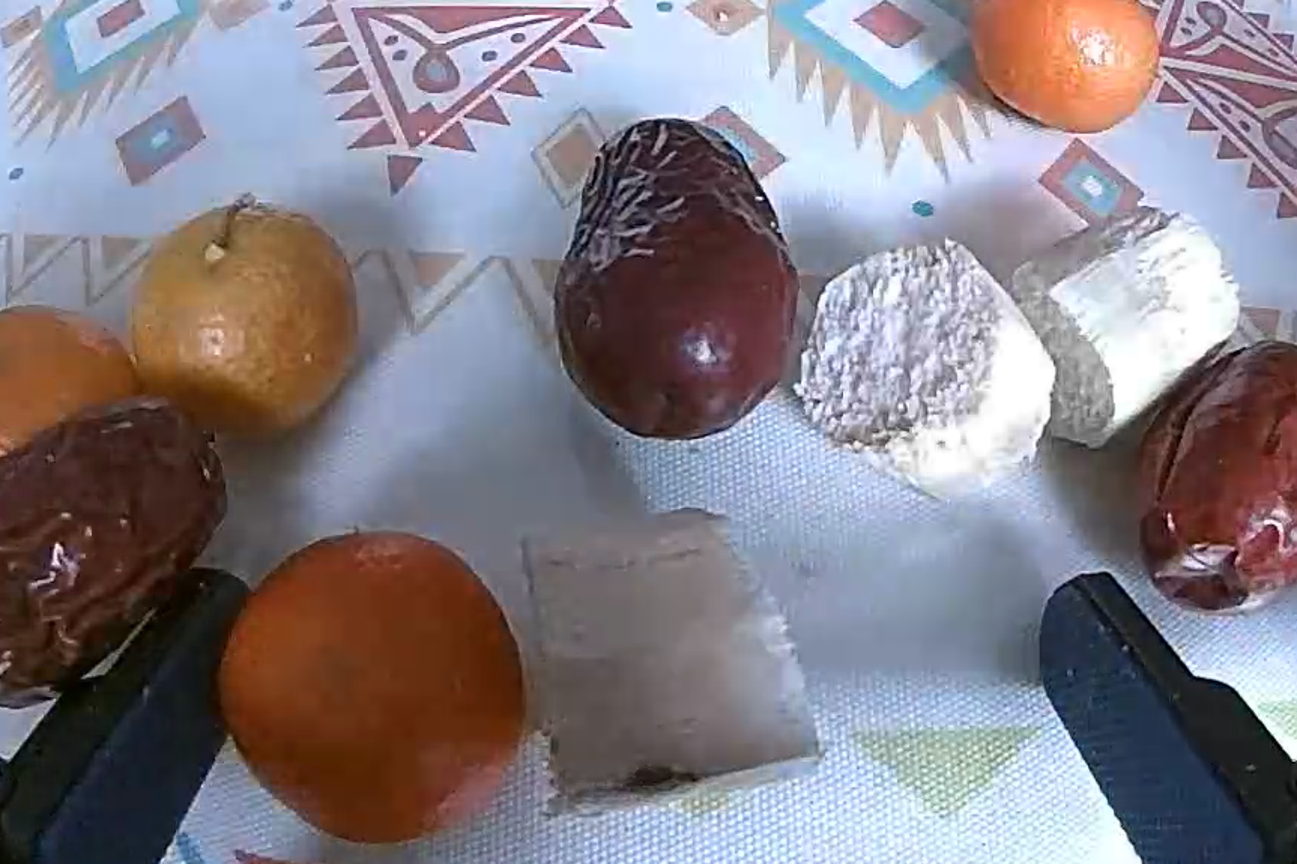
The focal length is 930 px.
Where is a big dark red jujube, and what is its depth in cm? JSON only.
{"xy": [677, 283], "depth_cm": 11.1}
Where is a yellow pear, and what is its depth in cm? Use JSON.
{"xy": [245, 320], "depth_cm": 11.0}
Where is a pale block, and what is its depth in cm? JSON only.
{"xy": [659, 658], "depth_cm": 8.1}
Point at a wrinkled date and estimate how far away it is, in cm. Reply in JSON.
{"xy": [65, 546], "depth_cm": 7.8}
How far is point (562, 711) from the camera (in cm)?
8.0
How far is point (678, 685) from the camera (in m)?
0.080
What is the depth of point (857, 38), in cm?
18.5
